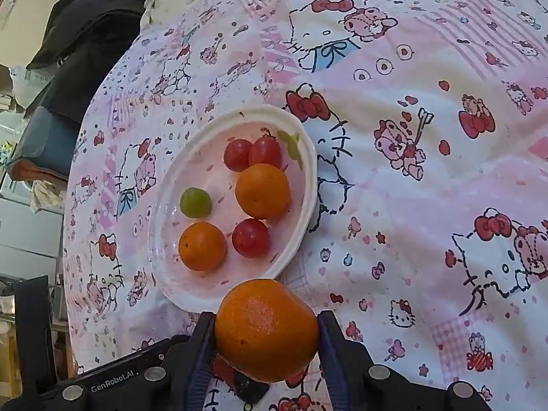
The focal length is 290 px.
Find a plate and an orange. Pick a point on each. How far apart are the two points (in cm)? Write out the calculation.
Plate: at (199, 166), depth ≈ 30.7 cm
Orange: at (264, 328), depth ≈ 10.1 cm
Gap in the image plane ≈ 14.0 cm
Depth gap = 30.7 − 10.1 = 20.6 cm
Total distance = √(gap in the image plane² + depth gap²) = √(14.0² + 20.6²) = 24.9 cm
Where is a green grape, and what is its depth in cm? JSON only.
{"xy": [194, 202], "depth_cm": 27.6}
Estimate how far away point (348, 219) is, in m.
0.183
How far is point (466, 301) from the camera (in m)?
0.123
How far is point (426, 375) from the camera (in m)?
0.129
